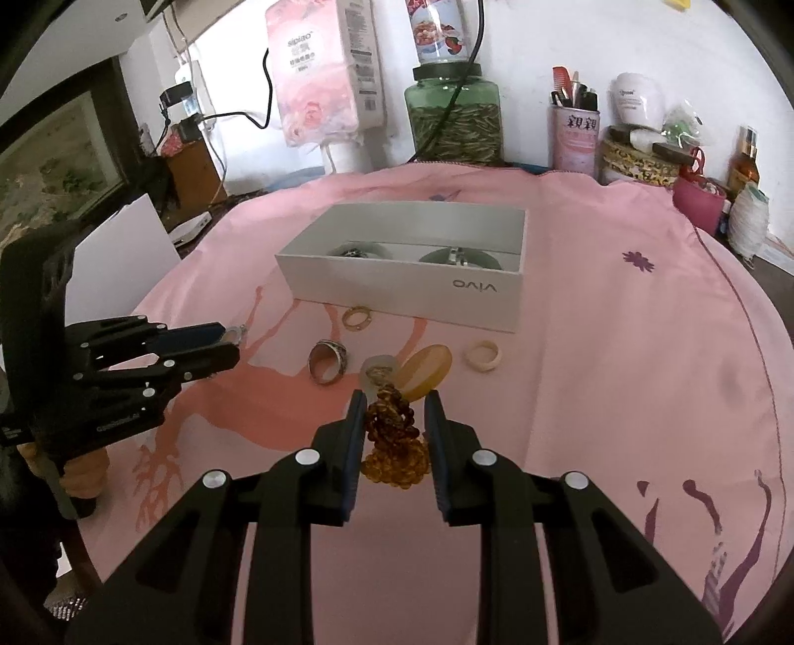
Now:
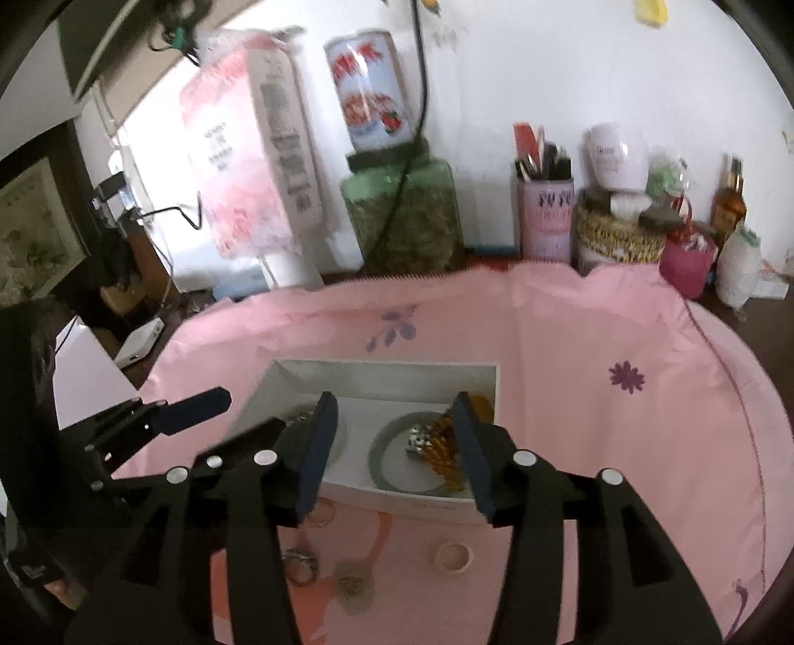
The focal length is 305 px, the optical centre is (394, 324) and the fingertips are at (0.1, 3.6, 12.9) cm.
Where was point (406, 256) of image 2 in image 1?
[455, 150]
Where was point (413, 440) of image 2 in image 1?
[452, 259]
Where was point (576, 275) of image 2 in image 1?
[598, 184]
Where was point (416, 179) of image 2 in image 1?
[468, 91]
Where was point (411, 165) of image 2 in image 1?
[465, 81]
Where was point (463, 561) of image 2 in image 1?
[492, 356]
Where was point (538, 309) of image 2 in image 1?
[564, 205]
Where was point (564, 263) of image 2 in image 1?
[588, 175]
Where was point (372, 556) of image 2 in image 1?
[404, 351]
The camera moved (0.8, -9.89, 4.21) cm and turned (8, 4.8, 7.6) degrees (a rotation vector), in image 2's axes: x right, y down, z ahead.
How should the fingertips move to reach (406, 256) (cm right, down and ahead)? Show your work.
Match in image 1: (455, 150)
Lens distortion: too large to triangulate
Depth by eye ≈ 30.8 cm
Right of the camera = (x − centre x) × depth / focal length = (406 − 394) × 30.8 / 305 = 1.2 cm
Down from the camera = (y − centre y) × depth / focal length = (256 − 324) × 30.8 / 305 = -6.9 cm
From the fingertips = (right, down, depth) − fingertips = (1.2, -6.9, 30.8) − (0.1, 3.6, 12.9) = (1.1, -10.5, 17.9) cm
Would closing now pinch that exact spot? no
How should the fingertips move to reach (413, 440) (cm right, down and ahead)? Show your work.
Match in image 1: (452, 259)
Lens distortion: small
Without the rotation = (452, 259) rotated by (-8, -4.8, -7.6) degrees = (419, 298)
Parallax in y = 298 − 440 = -142 px
Pixels from centre = 298 − 324 = -26 px
Depth = (focal length × move down − pixels from centre × move ahead) / parallax = (305 × (-9.89) − (-26) × 4.21) / (-142) = (-3016.45 − (-109.46)) / (-142) = -2906.99 / (-142) = 20.5 cm
Right of the camera ≈ 1.3 cm
Down from the camera ≈ 8.2 cm
From the fingertips = (right, down, depth) − fingertips = (1.3, 8.2, 20.5) − (0.1, 3.6, 12.9) = (1.2, 4.6, 7.6) cm
Would closing now pinch that exact spot? no
